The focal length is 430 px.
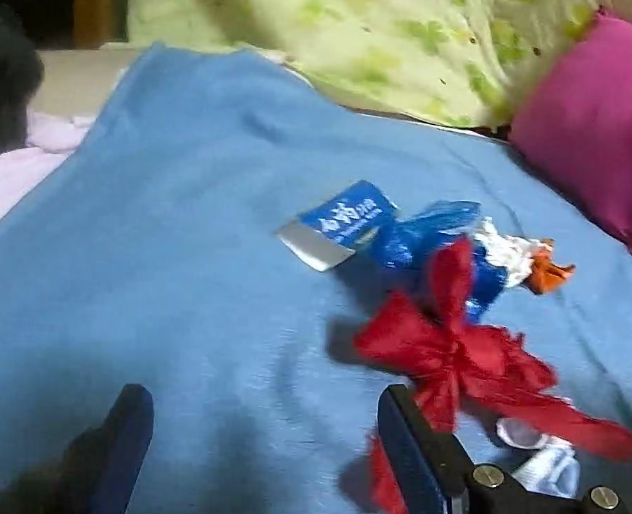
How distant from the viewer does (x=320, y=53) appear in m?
0.783

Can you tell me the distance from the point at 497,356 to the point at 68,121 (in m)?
0.603

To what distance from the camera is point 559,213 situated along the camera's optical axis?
1.650ft

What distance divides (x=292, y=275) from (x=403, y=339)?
0.367ft

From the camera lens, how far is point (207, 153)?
1.580ft

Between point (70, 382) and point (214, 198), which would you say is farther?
point (214, 198)

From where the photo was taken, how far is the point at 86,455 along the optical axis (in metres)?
0.073

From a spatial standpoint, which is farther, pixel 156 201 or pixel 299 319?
pixel 156 201

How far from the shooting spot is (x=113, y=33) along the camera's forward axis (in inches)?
30.97

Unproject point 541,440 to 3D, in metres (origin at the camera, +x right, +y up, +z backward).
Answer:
(0.132, -0.100, -0.201)

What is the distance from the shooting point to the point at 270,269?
32.6 cm

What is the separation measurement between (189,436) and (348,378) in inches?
3.98

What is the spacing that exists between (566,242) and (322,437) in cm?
38.0

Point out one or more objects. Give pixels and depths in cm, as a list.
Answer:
- red ribbon bow (459, 362): 23.8 cm
- white-and-orange scrap (529, 257): 33.5 cm
- crumpled blue wrapper (410, 236): 29.3 cm
- blue blanket (194, 292): 29.1 cm
- pale scrap (543, 459): 19.1 cm
- flat blue sachet (341, 222): 33.9 cm

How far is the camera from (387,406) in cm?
11.1

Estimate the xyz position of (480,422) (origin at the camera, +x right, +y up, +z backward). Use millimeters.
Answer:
(102, -97, -230)

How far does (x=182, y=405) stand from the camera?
0.716 feet

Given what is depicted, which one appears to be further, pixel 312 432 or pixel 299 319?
pixel 299 319
